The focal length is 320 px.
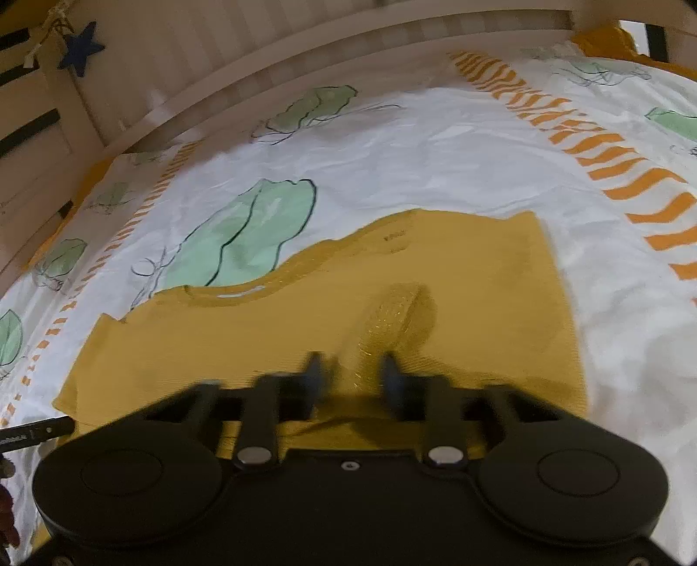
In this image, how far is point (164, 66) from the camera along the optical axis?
2.576 ft

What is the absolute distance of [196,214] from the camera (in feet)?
1.532

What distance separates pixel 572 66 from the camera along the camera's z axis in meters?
0.396

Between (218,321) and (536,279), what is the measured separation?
201 millimetres

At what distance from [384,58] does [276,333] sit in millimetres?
886

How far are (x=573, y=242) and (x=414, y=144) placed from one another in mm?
240

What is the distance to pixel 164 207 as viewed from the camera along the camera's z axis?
22.68 inches

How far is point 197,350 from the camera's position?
0.615 ft

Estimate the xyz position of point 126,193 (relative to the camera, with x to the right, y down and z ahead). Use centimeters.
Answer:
(-63.6, -26.2, 73.1)

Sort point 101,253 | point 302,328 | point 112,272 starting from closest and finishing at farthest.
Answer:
point 302,328 < point 112,272 < point 101,253

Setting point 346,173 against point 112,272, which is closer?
point 346,173

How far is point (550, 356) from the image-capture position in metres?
0.120

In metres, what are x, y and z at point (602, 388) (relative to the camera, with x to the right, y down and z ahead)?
(0.107, 0.044, 0.104)

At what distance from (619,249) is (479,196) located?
0.382 feet

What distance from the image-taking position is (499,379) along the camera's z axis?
0.123 meters

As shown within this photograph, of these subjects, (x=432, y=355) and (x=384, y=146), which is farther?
(x=384, y=146)

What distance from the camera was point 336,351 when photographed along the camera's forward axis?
145 mm
